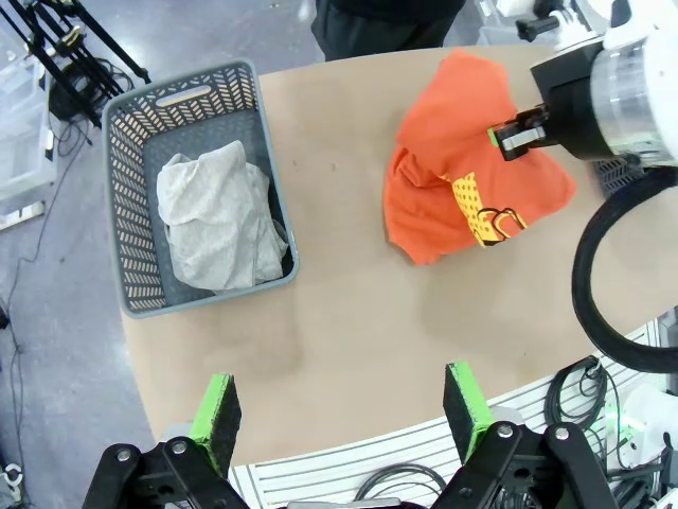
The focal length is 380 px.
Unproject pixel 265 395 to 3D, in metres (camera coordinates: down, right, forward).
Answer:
(0.202, -0.105, 0.523)

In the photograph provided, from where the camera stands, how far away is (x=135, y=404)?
1317 mm

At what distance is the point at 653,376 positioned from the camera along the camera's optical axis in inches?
27.09

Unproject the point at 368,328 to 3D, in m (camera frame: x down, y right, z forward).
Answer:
(0.105, 0.044, 0.542)

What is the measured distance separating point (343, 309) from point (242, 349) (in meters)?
0.16

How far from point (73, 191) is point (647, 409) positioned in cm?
215.5

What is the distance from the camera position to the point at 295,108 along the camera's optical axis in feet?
1.90

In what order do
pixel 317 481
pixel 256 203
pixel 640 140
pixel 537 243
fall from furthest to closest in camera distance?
pixel 317 481 → pixel 537 243 → pixel 256 203 → pixel 640 140

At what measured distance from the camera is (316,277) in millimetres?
547

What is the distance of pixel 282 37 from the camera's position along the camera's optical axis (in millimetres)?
1555

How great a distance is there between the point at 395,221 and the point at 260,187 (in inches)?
7.74

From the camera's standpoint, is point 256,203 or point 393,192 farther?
point 393,192

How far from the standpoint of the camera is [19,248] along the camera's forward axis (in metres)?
1.37

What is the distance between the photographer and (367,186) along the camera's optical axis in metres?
0.57

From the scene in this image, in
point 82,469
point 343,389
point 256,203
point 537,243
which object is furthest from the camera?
point 82,469

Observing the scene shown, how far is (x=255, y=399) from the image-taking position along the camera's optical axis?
521 millimetres

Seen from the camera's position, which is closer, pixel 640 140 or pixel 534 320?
pixel 640 140

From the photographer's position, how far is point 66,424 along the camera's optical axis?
4.194 feet

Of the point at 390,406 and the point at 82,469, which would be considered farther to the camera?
the point at 82,469

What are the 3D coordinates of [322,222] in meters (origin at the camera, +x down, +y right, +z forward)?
(-0.048, -0.022, 0.558)

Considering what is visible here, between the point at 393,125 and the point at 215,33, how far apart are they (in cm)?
145.1

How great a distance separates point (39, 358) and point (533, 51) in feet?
6.79

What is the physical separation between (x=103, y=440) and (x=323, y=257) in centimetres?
145.9
